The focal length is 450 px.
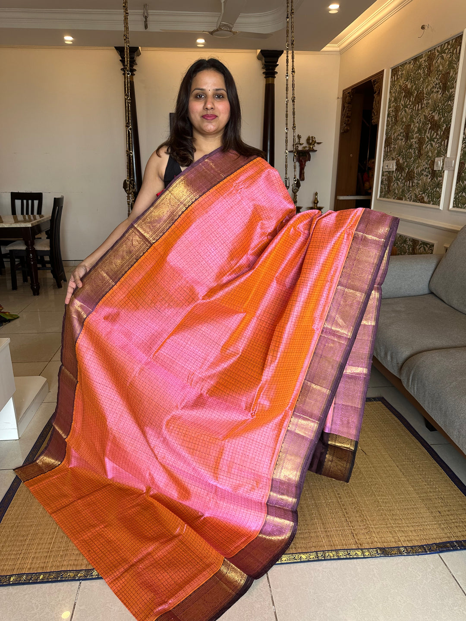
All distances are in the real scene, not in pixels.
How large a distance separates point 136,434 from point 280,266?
0.72 metres

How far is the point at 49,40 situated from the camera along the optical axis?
15.5ft

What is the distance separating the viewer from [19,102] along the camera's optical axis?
526 centimetres

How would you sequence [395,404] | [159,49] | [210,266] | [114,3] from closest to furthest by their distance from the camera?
[210,266] < [395,404] < [114,3] < [159,49]

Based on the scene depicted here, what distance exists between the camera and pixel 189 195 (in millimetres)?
1550

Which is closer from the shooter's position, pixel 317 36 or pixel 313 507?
pixel 313 507

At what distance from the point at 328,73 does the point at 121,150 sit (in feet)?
8.84

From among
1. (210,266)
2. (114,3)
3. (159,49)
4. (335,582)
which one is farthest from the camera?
(159,49)

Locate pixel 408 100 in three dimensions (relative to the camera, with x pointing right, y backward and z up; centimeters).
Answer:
(146, -374, 175)

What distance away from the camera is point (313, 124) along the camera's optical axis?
5.62 m

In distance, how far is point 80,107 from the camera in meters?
5.32

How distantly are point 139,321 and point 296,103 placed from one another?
196 inches

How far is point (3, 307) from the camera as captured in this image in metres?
3.98

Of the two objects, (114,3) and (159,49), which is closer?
(114,3)

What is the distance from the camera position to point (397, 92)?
395 centimetres

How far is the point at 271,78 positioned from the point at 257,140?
0.71 metres

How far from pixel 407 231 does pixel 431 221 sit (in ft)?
1.46

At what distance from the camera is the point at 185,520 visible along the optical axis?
1358 mm

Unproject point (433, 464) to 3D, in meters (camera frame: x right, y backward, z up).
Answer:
(0.78, -1.76, -0.60)

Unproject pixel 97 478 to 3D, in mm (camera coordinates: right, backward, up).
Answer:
(-461, -1530, -573)

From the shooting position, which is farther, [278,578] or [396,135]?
[396,135]

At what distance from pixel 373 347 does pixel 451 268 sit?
1.29 m

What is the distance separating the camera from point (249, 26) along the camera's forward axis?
439cm
